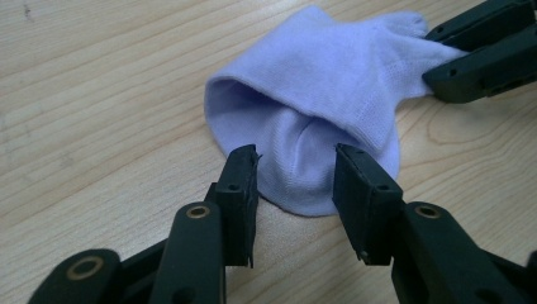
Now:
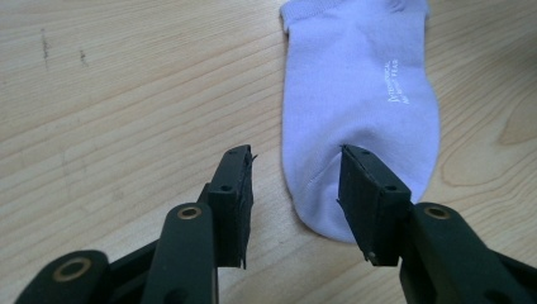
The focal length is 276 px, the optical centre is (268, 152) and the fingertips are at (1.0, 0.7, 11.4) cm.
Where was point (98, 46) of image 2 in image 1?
[46, 0]
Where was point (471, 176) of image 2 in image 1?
[459, 133]
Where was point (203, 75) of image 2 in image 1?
[166, 31]
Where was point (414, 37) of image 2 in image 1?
out of view
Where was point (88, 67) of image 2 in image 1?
[33, 23]
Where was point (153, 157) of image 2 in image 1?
[109, 120]
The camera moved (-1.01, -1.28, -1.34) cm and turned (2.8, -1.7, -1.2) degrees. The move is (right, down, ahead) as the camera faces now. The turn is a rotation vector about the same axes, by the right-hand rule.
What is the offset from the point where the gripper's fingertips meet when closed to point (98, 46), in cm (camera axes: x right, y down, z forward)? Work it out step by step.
In image 1: (46, 0)
Lens distortion: small
With the camera's turn undone = (46, 0) rotated by (-2.8, 1.7, 1.2) degrees = (67, 16)
Shift in x = 67 − 98 = -31 px
Pixels from centre = 67 − 268 = -201 px
Depth = (focal length × move right − pixels from centre × move ahead) ÷ shift = (276 × (-1.01) − (-201) × (-1.34)) ÷ (-31) = (-278.76 − 269.34) ÷ (-31) = -548.1 ÷ (-31) = 17.7 cm
Right of the camera ≈ -11.1 cm
Down from the camera ≈ -6.9 cm
Offset = (right, down, depth) − fingertips = (-11.1, -6.9, 17.7) − (1.0, 0.7, 11.4) = (-12.1, -7.6, 6.3) cm
Would closing now pinch that exact spot? no
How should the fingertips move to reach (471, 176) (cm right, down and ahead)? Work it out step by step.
In image 1: (459, 133)
Lens distortion: small
With the camera's turn undone = (459, 133) rotated by (-2.8, 1.7, 1.2) degrees = (471, 150)
Shift in y = 150 − 176 = -26 px
Pixels from centre = 150 − 152 = -2 px
Depth = (focal length × move down − pixels from centre × move ahead) ÷ shift = (276 × (-1.28) − (-2) × (-1.34)) ÷ (-26) = (-353.28 − 2.68) ÷ (-26) = -355.96 ÷ (-26) = 13.7 cm
Right of the camera = (x − centre x) × depth ÷ focal length = (471 − 268) × 13.7 ÷ 276 = 10.1 cm
Down from the camera = (y − centre y) × depth ÷ focal length = (176 − 152) × 13.7 ÷ 276 = 1.2 cm
Offset = (right, down, depth) − fingertips = (10.1, 1.2, 13.7) − (1.0, 0.7, 11.4) = (9.1, 0.5, 2.3) cm
Would closing now pinch that exact spot? no
